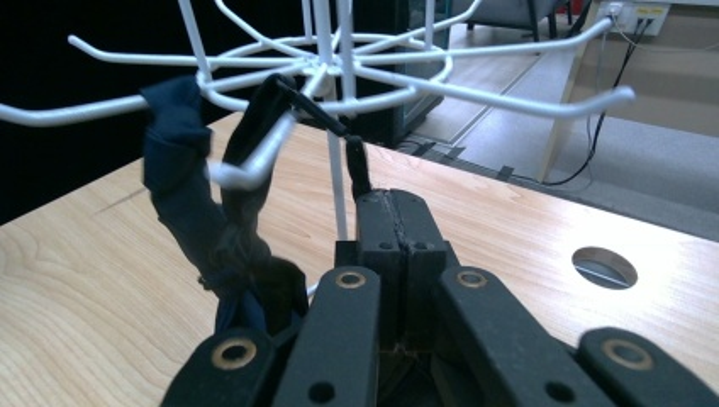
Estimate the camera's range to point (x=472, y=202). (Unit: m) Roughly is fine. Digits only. 0.39
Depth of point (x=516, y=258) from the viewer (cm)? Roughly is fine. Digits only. 33
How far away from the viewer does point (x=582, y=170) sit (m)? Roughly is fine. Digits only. 1.47
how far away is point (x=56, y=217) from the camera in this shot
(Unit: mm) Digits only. 408
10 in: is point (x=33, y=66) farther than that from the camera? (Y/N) Y
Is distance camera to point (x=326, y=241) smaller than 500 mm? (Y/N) Y
